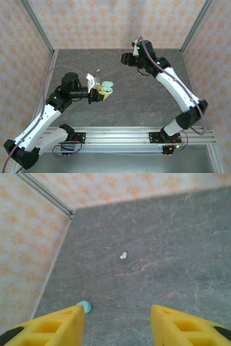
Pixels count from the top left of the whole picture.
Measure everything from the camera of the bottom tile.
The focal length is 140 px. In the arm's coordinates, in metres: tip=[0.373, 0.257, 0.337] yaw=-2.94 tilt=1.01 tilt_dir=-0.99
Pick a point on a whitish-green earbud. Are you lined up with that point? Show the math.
Whitish-green earbud: at (123, 255)
Spot straight below the gripper: (182, 322)
Gap right in the picture ≈ -0.146 m
Gap up in the picture ≈ 0.209 m
Picture right, in the arm's axes = (cos(yaw), sin(yaw)) = (cos(-2.94), sin(-2.94)) = (-0.980, -0.200)
Picture up, in the arm's axes = (-sin(yaw), cos(yaw)) = (0.200, -0.980)
Move = gap right × picture right + gap up × picture up = -0.146 × (-0.980, -0.200) + 0.209 × (0.200, -0.980) = (0.185, -0.176) m
New position = tip + move = (0.373, 0.257) + (0.185, -0.176) = (0.558, 0.081) m
Distance to move = √(0.185² + (-0.176)²) = 0.255 m
Lined up (within 0.02 m)? 0.255 ≥ 0.02, so no
